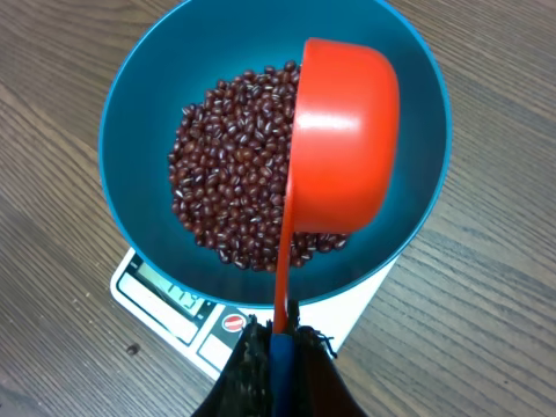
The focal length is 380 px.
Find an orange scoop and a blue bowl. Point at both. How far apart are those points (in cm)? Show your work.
Orange scoop: at (346, 116), depth ≈ 9.9 cm
Blue bowl: at (218, 38), depth ≈ 21.5 cm
Gap across the image ≈ 9.2 cm
Depth gap = 21.5 - 9.9 = 11.6 cm
Total distance = √(gap across the image² + depth gap²) = √(9.2² + 11.6²) = 14.8 cm
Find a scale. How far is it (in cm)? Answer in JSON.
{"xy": [199, 324], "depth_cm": 24.4}
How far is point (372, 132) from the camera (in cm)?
10.0
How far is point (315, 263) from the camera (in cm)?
21.2
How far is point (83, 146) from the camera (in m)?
0.298
